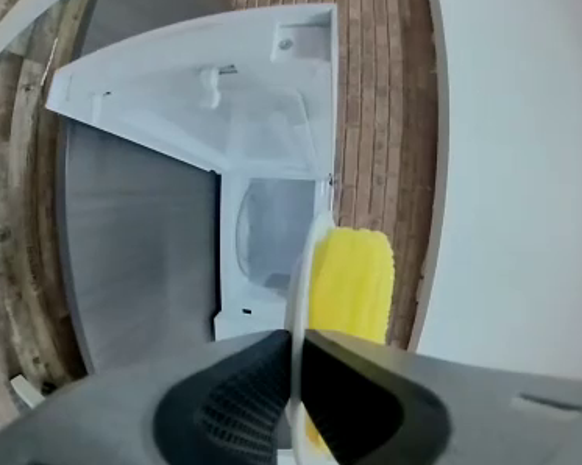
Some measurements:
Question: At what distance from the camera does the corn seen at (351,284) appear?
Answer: 134 mm

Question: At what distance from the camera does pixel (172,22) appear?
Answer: 267 mm

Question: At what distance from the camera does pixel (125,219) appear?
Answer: 273 mm

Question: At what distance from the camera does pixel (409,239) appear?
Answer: 899 mm

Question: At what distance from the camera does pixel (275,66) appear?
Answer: 114 mm

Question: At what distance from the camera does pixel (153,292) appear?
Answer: 336 mm

